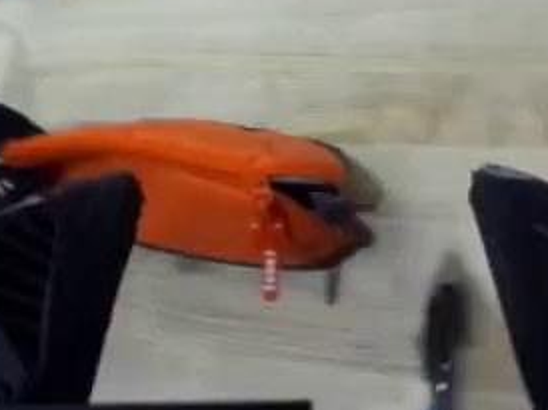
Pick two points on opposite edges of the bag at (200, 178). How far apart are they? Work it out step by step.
Actual span ≈ 18.0 cm
Opposite edges: (81, 125), (357, 249)
Span in pixels = √((357 - 81)² + (249 - 125)²) = 303 px
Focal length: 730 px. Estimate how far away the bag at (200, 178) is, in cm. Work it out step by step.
Depth = focal length × actual span / span in pixels = 730 × 18.0 / 303 = 43.4 cm
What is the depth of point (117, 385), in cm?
48.1
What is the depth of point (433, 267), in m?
0.425
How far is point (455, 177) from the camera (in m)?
0.435
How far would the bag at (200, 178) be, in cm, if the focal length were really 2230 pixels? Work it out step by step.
Depth = focal length × actual span / span in pixels = 2230 × 18.0 / 303 = 132.5 cm
